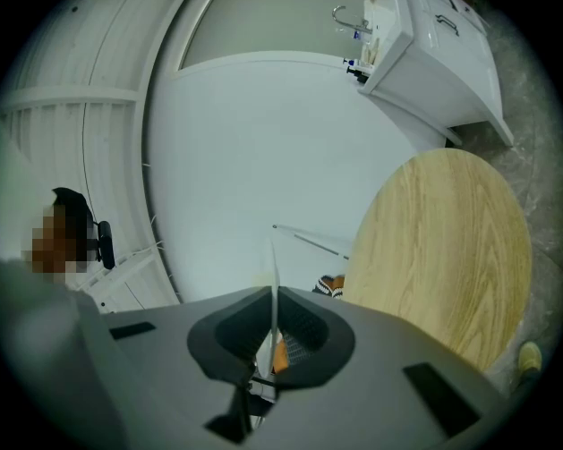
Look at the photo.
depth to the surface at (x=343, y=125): 0.645 meters
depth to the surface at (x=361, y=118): 0.601 meters
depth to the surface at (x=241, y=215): 1.048 meters
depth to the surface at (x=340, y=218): 0.879 meters
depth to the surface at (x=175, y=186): 1.093 meters
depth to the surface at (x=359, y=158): 0.702 meters
